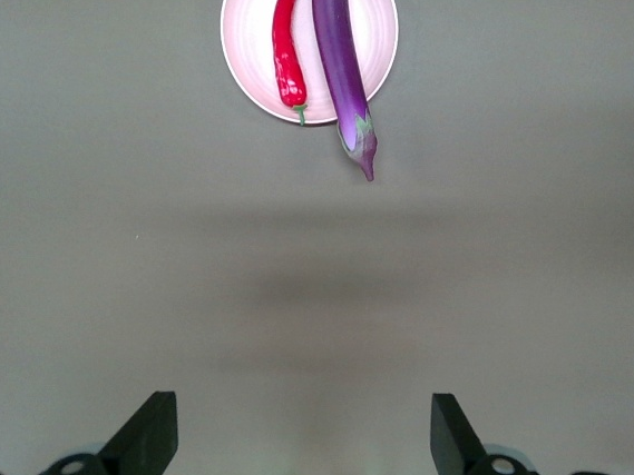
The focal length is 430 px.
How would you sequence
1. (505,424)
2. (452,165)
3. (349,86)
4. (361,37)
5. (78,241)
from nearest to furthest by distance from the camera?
(349,86), (361,37), (452,165), (78,241), (505,424)

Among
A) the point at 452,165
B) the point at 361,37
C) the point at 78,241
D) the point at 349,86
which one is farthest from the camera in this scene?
the point at 78,241

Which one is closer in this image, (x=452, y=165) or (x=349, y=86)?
(x=349, y=86)

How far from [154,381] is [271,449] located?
0.651ft

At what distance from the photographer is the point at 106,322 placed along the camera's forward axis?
600mm

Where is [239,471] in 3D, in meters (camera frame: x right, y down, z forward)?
(-0.117, 0.352, 0.650)

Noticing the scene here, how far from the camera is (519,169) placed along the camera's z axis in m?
0.53

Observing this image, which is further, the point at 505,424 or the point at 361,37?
the point at 505,424

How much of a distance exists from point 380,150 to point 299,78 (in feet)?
0.42

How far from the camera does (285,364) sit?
604 mm

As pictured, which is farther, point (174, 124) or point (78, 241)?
point (78, 241)

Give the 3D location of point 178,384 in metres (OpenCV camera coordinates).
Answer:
(-0.196, 0.209, 0.617)

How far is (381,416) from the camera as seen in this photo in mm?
619

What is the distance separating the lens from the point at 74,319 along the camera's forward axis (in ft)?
1.97

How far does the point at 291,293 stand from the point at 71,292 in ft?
0.97

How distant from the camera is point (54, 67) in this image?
1.702 ft

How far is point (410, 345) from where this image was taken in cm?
59.0

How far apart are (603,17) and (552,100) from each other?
104mm

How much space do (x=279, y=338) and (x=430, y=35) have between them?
430 millimetres

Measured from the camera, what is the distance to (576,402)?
60.2cm

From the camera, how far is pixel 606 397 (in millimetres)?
598

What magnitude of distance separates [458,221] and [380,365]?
0.23 m

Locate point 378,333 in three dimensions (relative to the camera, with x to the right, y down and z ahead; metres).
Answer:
(0.084, 0.131, 0.588)
